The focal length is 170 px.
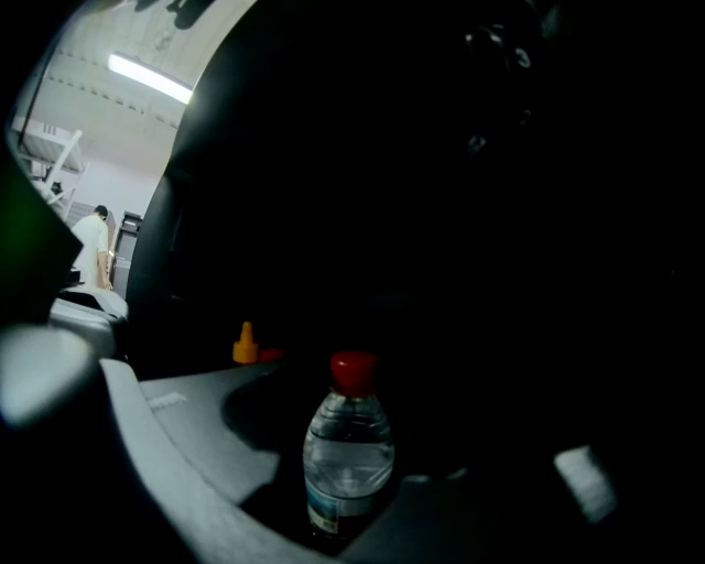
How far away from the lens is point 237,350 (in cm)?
15.5

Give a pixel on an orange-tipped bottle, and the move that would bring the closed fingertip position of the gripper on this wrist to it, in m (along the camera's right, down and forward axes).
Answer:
(245, 344), offset (-0.116, 0.025, 0.053)

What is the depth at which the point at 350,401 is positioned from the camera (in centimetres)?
8.7

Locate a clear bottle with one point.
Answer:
(348, 456)
